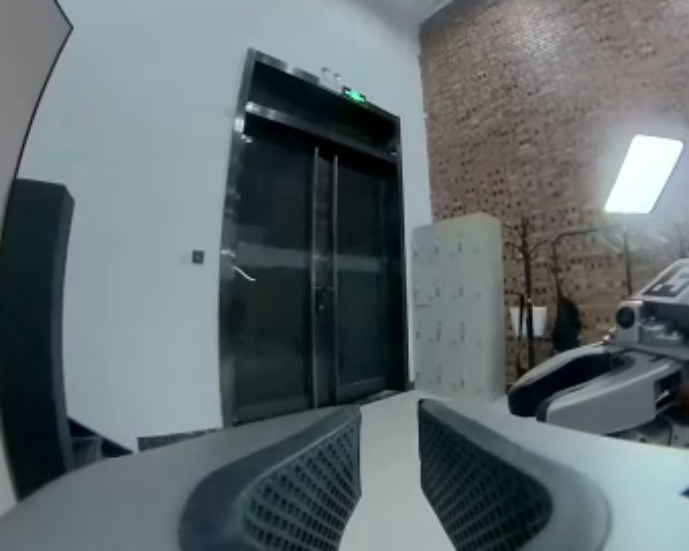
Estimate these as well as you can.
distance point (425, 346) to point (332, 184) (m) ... 2.0
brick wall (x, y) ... (590, 129)
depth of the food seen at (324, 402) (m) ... Not in the image.
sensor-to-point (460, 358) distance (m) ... 2.8
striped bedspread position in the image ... Can't see any striped bedspread.
